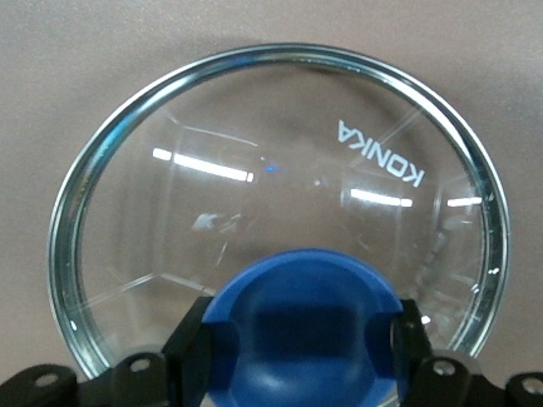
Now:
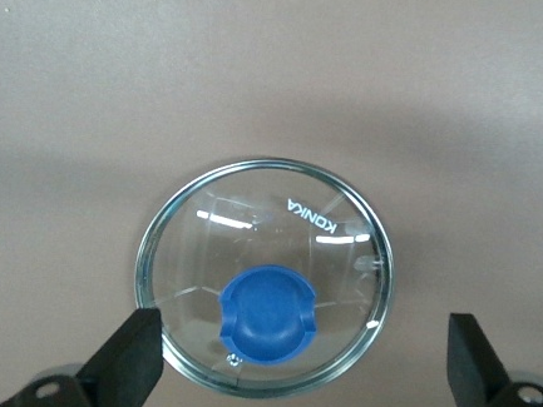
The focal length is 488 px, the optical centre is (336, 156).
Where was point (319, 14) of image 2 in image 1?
out of view
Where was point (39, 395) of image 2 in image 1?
on the gripper
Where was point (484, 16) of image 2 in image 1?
out of view
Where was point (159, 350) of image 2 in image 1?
on the gripper
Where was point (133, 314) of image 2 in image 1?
on the gripper
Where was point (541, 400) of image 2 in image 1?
on the gripper
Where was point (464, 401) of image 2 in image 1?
on the gripper
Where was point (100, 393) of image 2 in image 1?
on the gripper
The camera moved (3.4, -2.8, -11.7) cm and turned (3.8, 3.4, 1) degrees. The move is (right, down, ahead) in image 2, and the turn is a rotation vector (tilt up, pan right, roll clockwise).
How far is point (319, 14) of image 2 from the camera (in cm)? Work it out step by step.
Match in image 1: out of view, so can't triangulate
Depth by eye ≈ 31.1 cm
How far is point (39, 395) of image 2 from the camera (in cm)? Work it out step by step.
Match in image 1: it moves with the camera, so can't triangulate
Depth by eye ≈ 10.2 cm
